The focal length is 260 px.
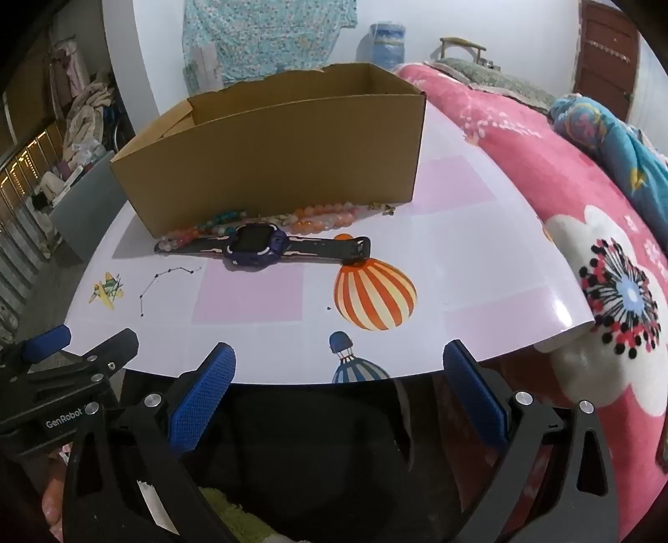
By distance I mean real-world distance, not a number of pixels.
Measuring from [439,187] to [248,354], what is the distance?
23.7 centimetres

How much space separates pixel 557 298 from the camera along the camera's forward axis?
15.8cm

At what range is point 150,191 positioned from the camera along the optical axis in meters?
0.164

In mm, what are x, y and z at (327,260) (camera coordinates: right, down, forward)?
(-11, -11, 201)

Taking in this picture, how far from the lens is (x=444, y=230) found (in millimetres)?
214

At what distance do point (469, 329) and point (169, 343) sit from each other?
22.2cm

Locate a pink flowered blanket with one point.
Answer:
(564, 217)

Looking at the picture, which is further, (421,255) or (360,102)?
(421,255)

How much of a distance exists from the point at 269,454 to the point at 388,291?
135mm

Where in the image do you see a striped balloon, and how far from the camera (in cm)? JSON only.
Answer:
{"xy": [374, 295], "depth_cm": 18.0}

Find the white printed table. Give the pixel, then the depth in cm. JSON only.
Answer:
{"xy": [459, 259], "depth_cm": 19.4}

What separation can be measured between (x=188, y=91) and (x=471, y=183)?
2185mm

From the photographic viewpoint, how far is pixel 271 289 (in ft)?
0.620

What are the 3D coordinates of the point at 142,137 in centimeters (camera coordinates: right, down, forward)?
(-19.3, -13.3, 16.7)

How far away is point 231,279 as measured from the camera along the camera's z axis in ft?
0.646

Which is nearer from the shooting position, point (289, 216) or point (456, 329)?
point (456, 329)

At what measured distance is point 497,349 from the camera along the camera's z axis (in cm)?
14.6

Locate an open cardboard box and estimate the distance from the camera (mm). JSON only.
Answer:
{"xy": [272, 142], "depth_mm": 158}

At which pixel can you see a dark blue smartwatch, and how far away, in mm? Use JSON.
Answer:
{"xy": [257, 247], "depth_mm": 186}

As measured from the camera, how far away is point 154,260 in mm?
217

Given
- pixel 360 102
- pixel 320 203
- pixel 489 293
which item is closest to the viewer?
pixel 360 102

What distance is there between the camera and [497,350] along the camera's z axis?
0.146 m
